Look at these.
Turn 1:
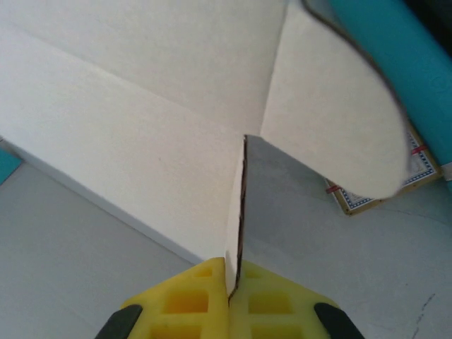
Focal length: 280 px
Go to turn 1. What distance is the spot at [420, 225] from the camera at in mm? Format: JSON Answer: {"answer_mm": 172}
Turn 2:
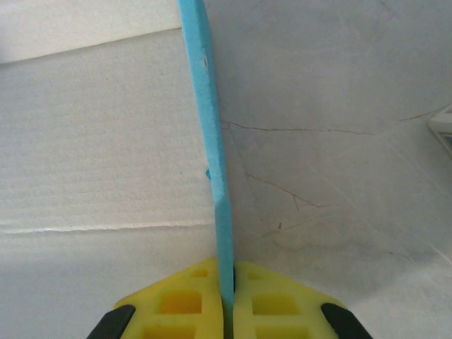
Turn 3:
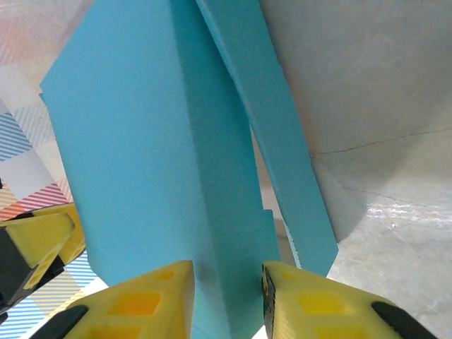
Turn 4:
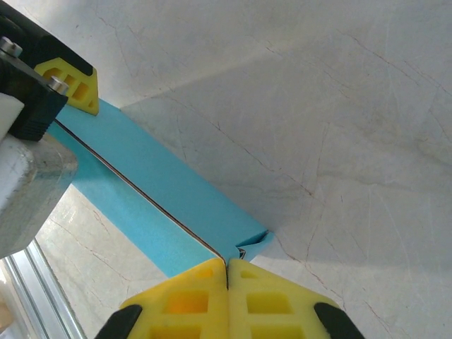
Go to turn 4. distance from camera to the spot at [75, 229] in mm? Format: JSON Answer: {"answer_mm": 305}
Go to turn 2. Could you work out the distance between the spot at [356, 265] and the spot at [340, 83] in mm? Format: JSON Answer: {"answer_mm": 61}
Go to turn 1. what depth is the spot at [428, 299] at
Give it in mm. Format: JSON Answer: {"answer_mm": 166}
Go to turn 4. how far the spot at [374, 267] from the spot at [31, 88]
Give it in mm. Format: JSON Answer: {"answer_mm": 230}
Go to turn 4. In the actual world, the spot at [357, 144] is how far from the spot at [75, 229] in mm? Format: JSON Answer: {"answer_mm": 295}
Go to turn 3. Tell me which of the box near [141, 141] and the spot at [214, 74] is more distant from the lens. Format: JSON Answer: {"answer": "box near [141, 141]"}
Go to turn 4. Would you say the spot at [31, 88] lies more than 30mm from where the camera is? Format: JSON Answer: {"answer": true}
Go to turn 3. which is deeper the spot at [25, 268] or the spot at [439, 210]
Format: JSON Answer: {"answer": "spot at [25, 268]"}
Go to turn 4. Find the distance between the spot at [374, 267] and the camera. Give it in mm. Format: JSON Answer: {"answer_mm": 204}
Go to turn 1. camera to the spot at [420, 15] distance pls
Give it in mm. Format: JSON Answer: {"answer_mm": 159}
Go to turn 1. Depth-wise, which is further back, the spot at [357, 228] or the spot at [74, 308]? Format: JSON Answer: {"answer": "spot at [74, 308]"}
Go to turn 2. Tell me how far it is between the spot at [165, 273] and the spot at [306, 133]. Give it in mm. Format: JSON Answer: {"answer_mm": 74}
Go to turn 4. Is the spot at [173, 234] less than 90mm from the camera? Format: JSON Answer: {"answer": false}
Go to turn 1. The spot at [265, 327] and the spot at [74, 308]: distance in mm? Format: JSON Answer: {"answer_mm": 219}
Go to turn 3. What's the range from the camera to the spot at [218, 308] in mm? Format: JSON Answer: {"answer_mm": 104}
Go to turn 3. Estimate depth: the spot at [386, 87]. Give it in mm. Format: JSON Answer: {"answer_mm": 81}
